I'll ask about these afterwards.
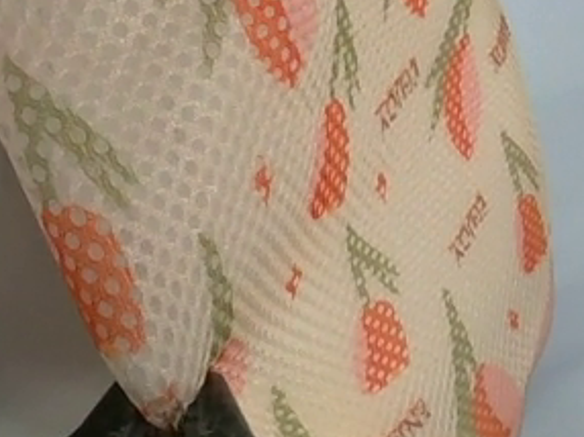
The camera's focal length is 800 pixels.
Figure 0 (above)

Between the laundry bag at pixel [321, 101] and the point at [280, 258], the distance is 3.5 cm.
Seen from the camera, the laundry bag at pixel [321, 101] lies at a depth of 17.1 cm.
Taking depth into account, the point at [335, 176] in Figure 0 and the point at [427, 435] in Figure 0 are 7.7 cm apart.
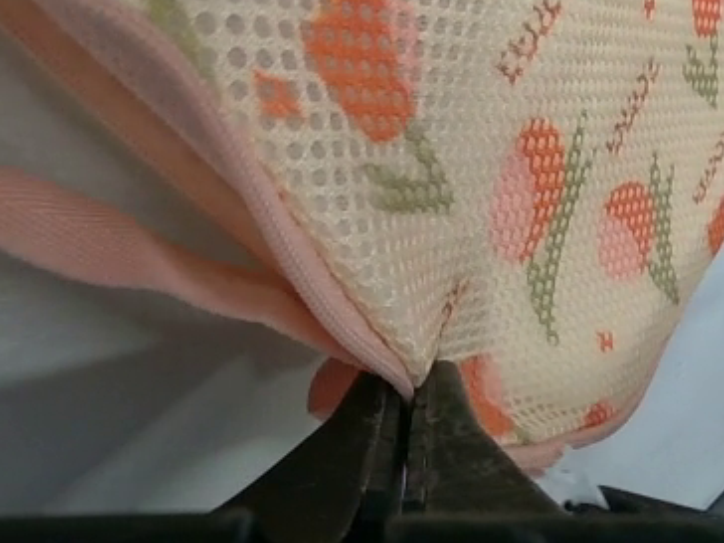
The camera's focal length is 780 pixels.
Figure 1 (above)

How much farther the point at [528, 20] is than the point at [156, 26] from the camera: 4.5 cm.
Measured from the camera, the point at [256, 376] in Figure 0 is 15.7 cm away.
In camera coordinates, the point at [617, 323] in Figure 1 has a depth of 18.7 cm.
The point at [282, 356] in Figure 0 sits 16.5 cm from the camera.
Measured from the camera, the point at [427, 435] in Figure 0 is 20.9 cm away.
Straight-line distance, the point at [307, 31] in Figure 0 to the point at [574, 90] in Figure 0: 24.8 cm.
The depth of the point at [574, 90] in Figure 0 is 37.8 cm.
